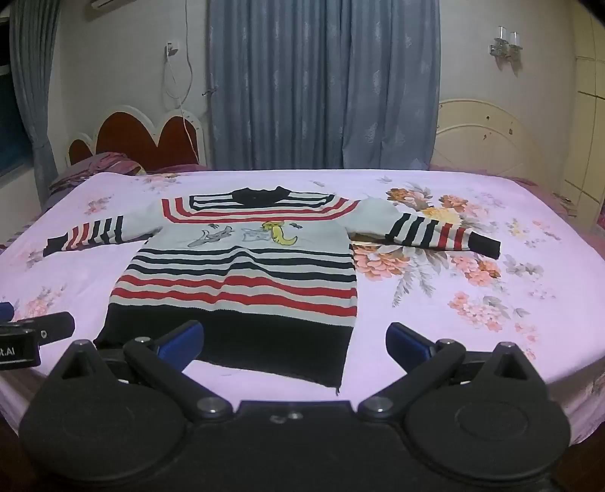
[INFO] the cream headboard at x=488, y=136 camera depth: 1.71 m.
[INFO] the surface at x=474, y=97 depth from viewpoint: 1.56 m.
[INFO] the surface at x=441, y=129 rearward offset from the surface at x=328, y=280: 1.27 m.
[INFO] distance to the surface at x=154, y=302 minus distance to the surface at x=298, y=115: -1.32 m.
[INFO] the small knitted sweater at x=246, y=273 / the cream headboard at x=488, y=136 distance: 2.25 m.
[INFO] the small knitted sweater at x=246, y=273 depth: 0.44 m.
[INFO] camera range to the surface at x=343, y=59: 1.47 m.
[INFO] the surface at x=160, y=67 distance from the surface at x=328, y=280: 2.12 m.
